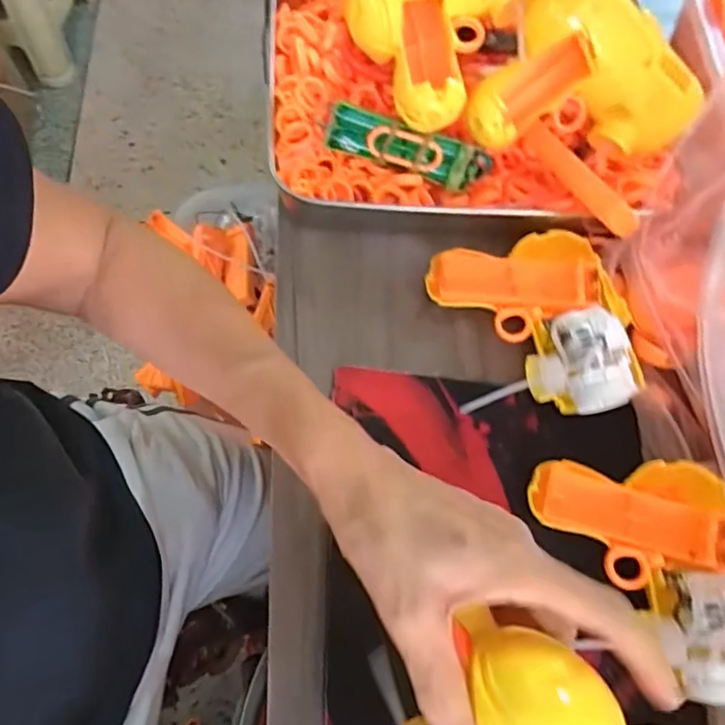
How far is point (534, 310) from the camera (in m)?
0.383
